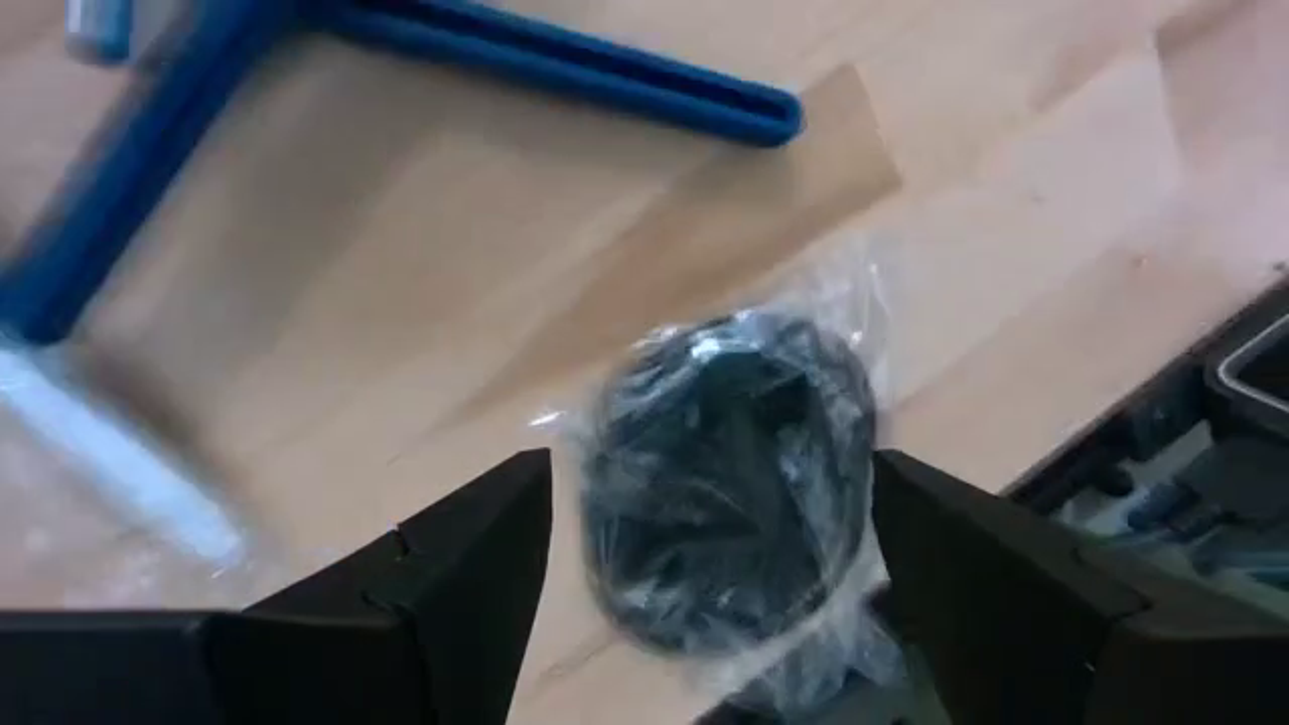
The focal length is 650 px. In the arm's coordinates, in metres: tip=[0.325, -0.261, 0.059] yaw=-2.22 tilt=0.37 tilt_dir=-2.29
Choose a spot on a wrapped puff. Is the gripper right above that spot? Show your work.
Wrapped puff: at (728, 484)
Going straight down, the gripper lands at: (629, 391)
Gap right in the picture ≈ 0.022 m
Gap up in the picture ≈ -0.024 m
Picture right, in the arm's axes = (cos(yaw), sin(yaw)) = (cos(-2.22), sin(-2.22)) = (-0.605, -0.797)
Picture up, in the arm's axes = (-sin(yaw), cos(yaw)) = (0.797, -0.605)
Move = gap right × picture right + gap up × picture up = 0.022 × (-0.605, -0.797) + (-0.024) × (0.797, -0.605) = (-0.032, -0.003) m
New position = tip + move = (0.325, -0.261) + (-0.032, -0.003) = (0.293, -0.264) m
Distance to move = √((-0.032)² + (-0.003)²) = 0.032 m
Lined up (within 0.02 m)? 0.032 ≥ 0.02, so no
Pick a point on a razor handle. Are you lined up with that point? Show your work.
Razor handle: at (544, 73)
Going straight down, the gripper lands at: (629, 391)
Gap right in the picture ≈ -0.016 m
Gap up in the picture ≈ 0.064 m
Picture right, in the arm's axes = (cos(yaw), sin(yaw)) = (cos(-2.22), sin(-2.22)) = (-0.605, -0.797)
Picture up, in the arm's axes = (-sin(yaw), cos(yaw)) = (0.797, -0.605)
Move = gap right × picture right + gap up × picture up = -0.016 × (-0.605, -0.797) + 0.064 × (0.797, -0.605) = (0.061, -0.026) m
New position = tip + move = (0.325, -0.261) + (0.061, -0.026) = (0.386, -0.287) m
Distance to move = √(0.061² + (-0.026)²) = 0.066 m
Lined up (within 0.02 m)? 0.066 ≥ 0.02, so no
